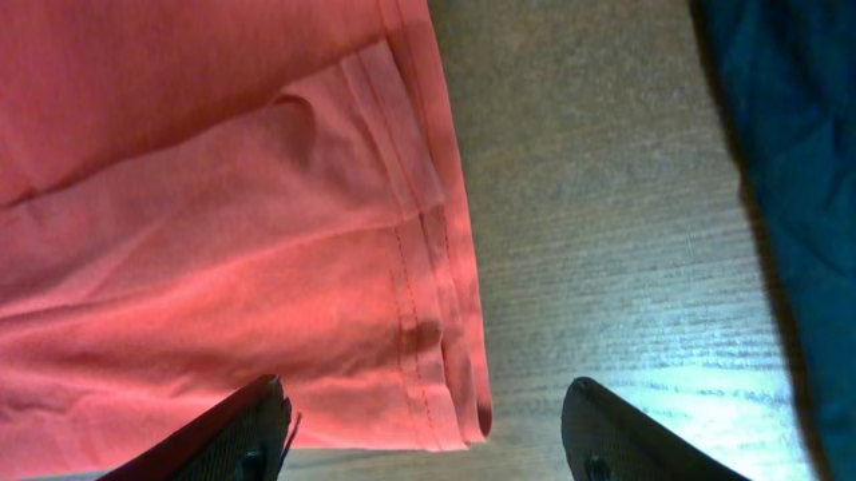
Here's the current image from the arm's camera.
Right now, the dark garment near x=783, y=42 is thirteen centimetres from the gripper tips.
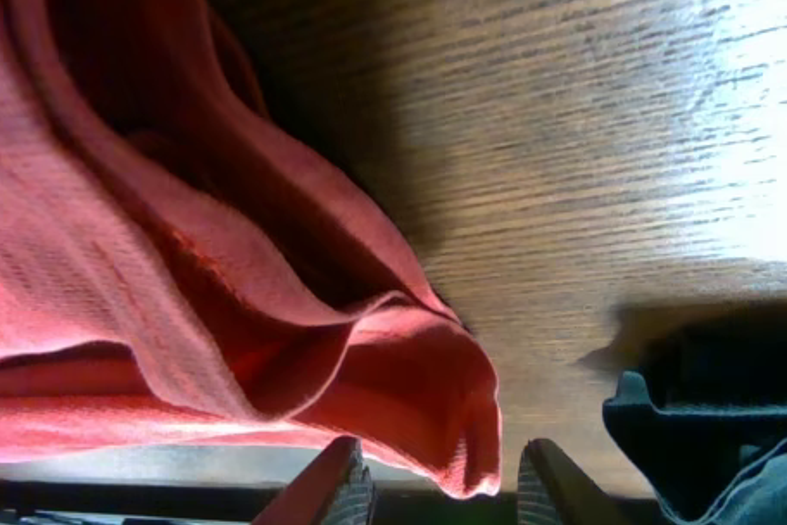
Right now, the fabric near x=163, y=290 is six centimetres from the gripper tips.
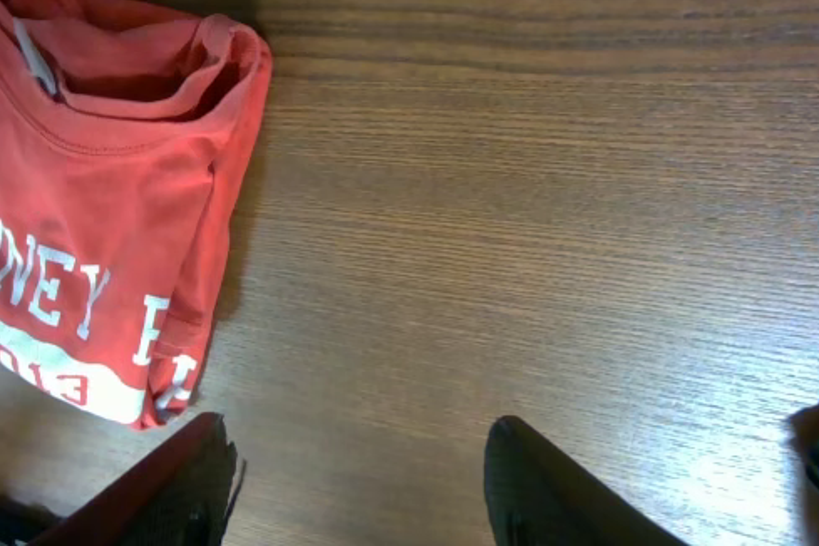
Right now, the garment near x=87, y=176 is twenty-one centimetres from the gripper tips.
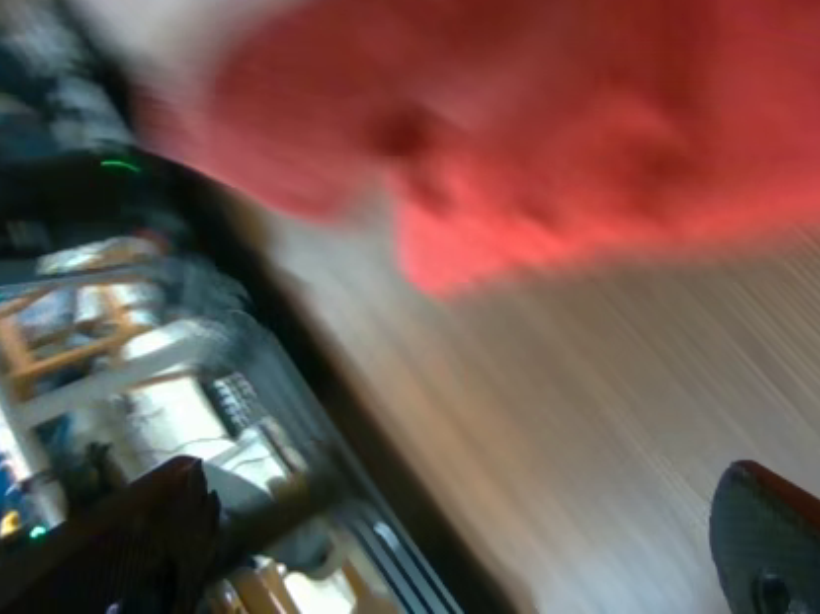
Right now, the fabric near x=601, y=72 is thirteen centimetres from the gripper tips.
